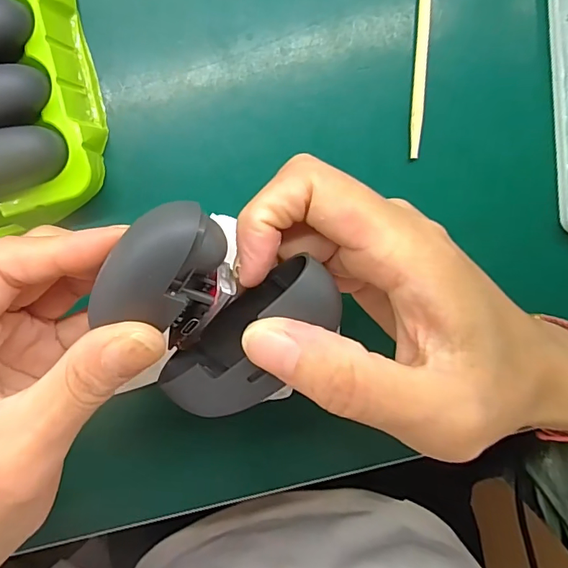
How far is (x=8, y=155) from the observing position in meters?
0.163

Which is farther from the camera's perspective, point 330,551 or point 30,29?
point 330,551

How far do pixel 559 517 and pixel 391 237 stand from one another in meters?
0.976

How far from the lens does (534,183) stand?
9.74 inches

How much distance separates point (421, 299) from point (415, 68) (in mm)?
145

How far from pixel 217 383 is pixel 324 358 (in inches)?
1.51

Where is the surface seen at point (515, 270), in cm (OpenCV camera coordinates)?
(11.9, -1.1, 25.8)

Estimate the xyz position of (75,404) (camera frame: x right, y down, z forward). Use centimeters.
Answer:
(-6.3, 3.5, 13.2)

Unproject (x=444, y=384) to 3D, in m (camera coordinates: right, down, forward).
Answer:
(0.042, 0.026, 0.136)

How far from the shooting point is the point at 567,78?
230 mm

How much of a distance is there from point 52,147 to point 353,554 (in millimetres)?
357

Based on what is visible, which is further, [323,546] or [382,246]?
[323,546]

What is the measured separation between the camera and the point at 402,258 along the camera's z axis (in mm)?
135

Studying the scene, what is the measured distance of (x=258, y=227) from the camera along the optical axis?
0.137m

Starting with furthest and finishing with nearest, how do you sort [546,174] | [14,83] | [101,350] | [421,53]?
[546,174]
[421,53]
[14,83]
[101,350]

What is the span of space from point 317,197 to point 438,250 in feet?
0.122

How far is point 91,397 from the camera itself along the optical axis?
0.135 metres

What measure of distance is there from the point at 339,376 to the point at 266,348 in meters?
0.021

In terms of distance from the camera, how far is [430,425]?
0.435ft

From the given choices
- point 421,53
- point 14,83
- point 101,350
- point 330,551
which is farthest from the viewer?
point 330,551

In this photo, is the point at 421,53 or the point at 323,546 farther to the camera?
the point at 323,546

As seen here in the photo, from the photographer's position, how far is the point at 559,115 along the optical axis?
0.773ft

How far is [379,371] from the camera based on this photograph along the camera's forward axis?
0.132 meters
